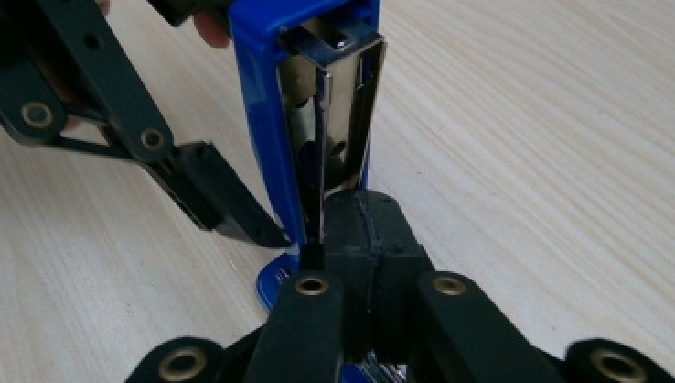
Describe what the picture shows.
Black gripper jaws are around an open blue stapler on a pale wood-grain surface, with part of another black jointed mechanism at the left.
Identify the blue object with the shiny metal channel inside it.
It is an open stapler.
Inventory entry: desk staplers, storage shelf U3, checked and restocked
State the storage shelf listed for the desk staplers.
U3
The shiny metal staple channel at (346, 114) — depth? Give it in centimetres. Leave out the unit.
10.3
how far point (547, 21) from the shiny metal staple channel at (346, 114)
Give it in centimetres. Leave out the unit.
22.6
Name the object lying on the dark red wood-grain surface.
The surface is actually pale, not dark red; a stapler is on it.
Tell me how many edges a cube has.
12 edges
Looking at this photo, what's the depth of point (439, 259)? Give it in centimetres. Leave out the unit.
18.5
